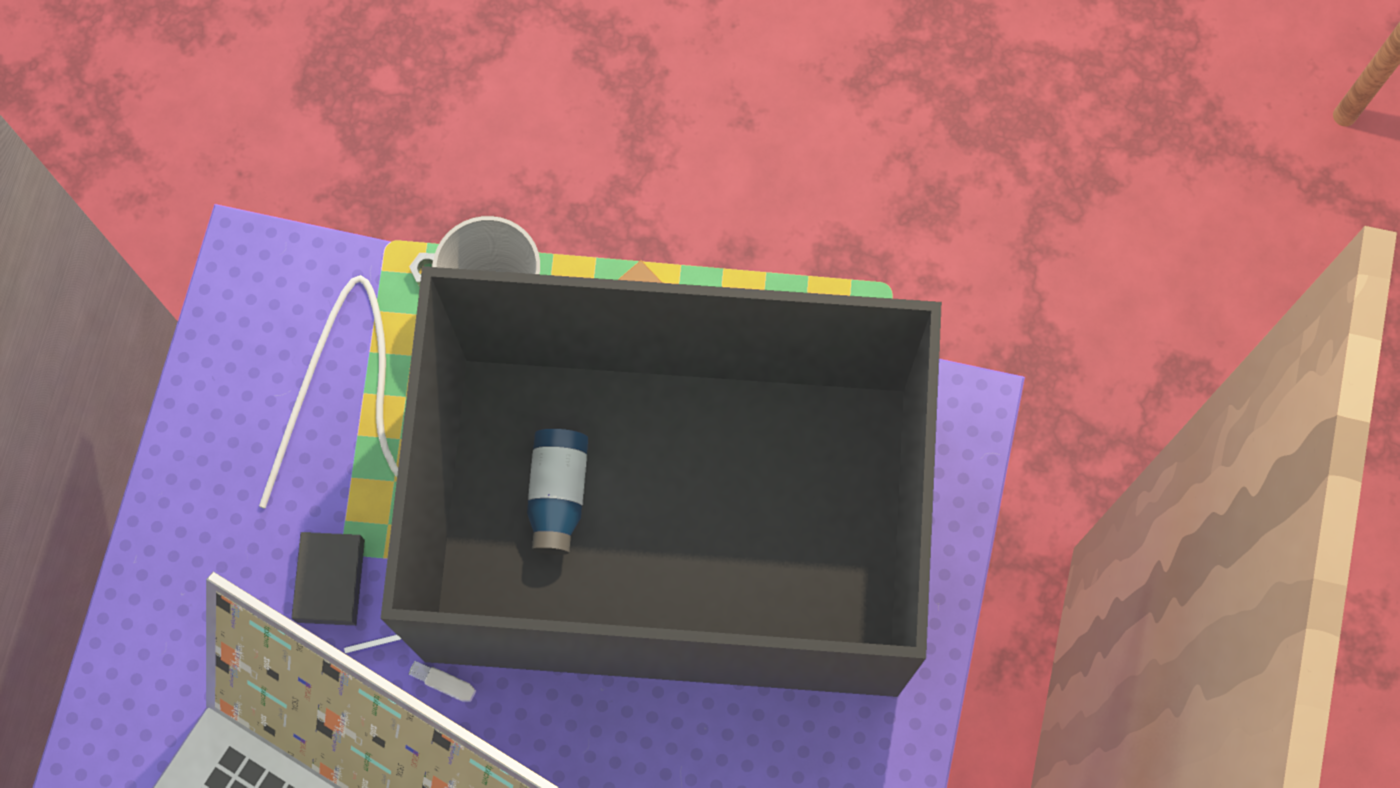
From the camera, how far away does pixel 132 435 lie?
2.104 meters

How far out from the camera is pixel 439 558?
1.580 metres

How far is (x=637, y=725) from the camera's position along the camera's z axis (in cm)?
157.4

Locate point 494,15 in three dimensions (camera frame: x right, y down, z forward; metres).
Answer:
(-0.252, -0.464, 2.423)

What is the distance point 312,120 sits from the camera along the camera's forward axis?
2.387 metres

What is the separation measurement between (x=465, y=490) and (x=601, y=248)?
76.4cm

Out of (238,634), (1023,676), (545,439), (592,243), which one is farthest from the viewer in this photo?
(592,243)

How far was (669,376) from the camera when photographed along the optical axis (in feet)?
5.407

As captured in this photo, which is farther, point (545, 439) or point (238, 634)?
point (545, 439)

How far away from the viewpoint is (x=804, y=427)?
163.6cm

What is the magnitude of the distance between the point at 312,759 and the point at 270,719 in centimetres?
4.6

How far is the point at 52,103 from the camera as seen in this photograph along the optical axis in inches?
94.29

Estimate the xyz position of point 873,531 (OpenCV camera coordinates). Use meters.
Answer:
(0.141, 0.112, 1.612)

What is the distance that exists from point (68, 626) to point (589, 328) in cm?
80.7

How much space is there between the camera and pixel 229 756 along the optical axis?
1.557 m

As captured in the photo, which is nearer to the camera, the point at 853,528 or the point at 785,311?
the point at 785,311

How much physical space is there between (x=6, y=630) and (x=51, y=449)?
0.176 meters
